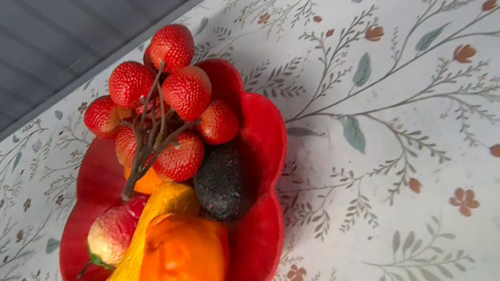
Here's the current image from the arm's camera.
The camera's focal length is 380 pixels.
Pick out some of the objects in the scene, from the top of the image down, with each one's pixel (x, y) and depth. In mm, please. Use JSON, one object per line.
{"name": "red berry bunch", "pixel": [159, 111], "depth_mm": 309}
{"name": "dark green avocado", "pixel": [224, 187], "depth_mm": 303}

